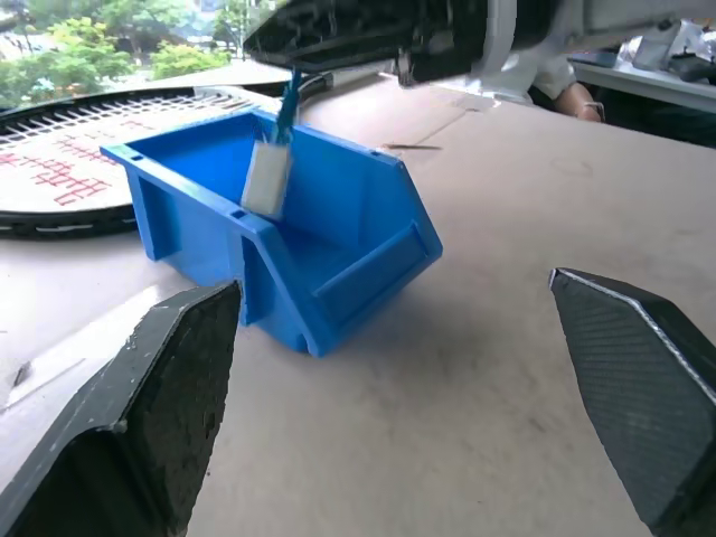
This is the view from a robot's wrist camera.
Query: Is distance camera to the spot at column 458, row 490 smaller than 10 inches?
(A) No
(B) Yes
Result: B
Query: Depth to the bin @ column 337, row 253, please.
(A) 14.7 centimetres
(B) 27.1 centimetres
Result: B
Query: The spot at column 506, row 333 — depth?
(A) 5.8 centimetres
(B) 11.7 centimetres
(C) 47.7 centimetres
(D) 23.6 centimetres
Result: D
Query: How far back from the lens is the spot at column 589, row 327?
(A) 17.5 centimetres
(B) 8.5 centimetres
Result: B
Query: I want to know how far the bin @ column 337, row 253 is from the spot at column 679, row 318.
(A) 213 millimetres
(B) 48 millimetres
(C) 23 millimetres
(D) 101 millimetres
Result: A
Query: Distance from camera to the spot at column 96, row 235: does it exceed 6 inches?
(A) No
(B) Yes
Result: B
